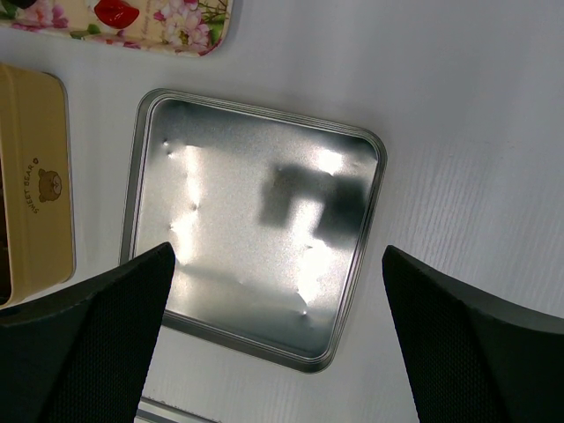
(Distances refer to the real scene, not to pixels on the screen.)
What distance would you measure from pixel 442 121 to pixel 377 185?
5.9 cm

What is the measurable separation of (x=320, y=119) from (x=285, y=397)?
0.223 m

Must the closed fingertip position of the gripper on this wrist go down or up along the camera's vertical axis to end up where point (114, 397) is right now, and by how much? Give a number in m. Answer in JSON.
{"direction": "down", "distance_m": 0.036}

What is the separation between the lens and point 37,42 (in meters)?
0.277

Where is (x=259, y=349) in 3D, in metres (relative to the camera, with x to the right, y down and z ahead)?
(-0.019, 0.112, 0.279)

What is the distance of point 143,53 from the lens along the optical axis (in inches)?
10.24

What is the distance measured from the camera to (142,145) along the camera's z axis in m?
0.272

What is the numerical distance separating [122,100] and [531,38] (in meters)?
0.286

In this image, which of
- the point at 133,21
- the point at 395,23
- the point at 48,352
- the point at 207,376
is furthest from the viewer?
the point at 207,376

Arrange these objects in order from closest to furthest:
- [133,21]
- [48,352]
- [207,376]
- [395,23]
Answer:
[48,352] < [395,23] < [133,21] < [207,376]

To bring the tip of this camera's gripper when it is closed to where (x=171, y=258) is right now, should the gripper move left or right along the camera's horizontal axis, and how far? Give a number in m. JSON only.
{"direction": "left", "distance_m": 0.045}

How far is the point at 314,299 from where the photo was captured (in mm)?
263

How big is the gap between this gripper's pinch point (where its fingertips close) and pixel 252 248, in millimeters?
120

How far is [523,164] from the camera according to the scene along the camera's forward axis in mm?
219

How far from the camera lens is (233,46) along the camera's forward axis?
24.5cm

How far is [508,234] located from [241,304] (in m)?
0.200

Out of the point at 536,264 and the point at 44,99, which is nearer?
the point at 536,264

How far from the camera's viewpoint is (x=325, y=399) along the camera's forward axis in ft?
0.901

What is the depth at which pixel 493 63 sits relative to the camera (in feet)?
0.702

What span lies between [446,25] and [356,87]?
6.5 cm

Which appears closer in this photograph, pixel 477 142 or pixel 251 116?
pixel 477 142

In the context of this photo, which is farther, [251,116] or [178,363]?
[178,363]

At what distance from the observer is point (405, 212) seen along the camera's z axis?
239 millimetres

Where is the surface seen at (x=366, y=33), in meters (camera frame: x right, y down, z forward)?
(0.055, -0.117, 0.226)

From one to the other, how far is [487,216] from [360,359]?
0.139 m

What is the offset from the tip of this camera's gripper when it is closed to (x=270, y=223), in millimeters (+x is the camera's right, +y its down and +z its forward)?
(-7, -9, 112)

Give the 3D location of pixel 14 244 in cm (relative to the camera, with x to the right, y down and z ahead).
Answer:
(-19.5, 2.4, 24.7)
